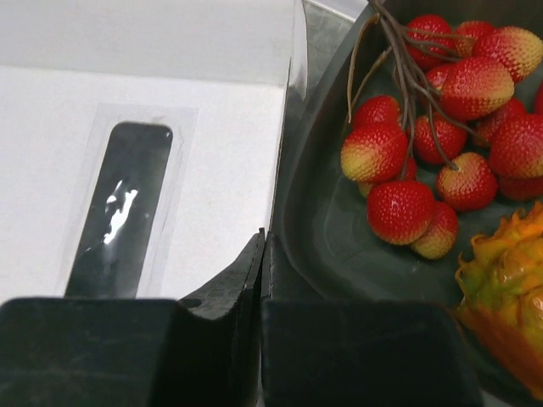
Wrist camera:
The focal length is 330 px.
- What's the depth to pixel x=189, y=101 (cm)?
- 21.8 centimeters
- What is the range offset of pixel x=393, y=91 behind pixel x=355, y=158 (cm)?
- 4.2 centimeters
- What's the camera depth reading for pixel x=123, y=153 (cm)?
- 21.3 centimeters
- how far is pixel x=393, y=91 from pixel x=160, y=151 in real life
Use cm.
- 16.4 centimeters
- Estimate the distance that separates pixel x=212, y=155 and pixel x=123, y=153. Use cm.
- 5.9 centimeters
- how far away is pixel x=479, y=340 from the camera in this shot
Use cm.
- 19.3 centimeters
